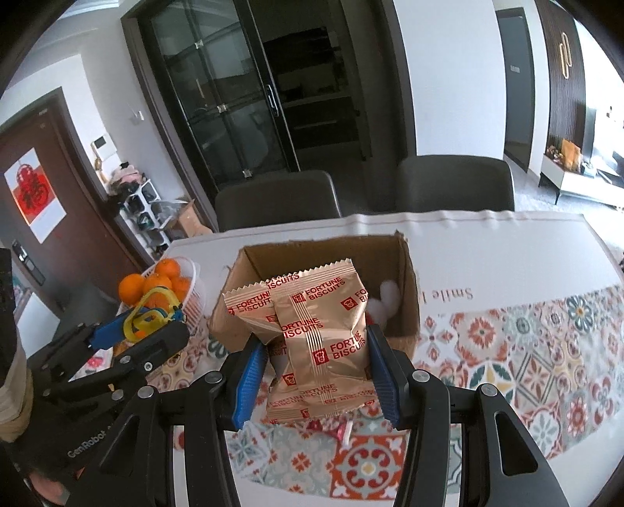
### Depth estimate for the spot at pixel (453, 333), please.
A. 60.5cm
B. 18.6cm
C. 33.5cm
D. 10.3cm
C

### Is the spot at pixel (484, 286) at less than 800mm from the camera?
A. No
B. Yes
B

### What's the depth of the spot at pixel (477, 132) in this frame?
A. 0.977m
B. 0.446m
A

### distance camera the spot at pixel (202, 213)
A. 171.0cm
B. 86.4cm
A

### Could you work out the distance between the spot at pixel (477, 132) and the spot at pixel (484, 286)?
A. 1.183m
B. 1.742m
A

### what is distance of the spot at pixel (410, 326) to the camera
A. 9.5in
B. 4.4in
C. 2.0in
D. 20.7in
A

